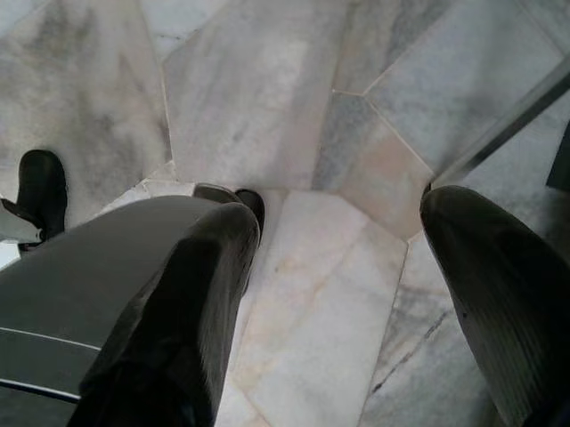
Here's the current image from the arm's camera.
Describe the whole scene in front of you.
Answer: I'm looking down at a floor of pale, irregularly shaped stone slabs in white, grey and faint pinkish tones. Two dark gripper fingers reach in from the bottom, and a grey shape with thin light lines is at the lower left. A dark shoe is at the left edge, and a dark bar slants in from the right.
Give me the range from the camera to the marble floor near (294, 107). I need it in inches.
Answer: Roughly 24.0 in.
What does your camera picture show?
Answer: It shows a view down past two dark gripper fingers to pale, veined stone paving, with a dark shoe at the left.
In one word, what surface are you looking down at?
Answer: Floor
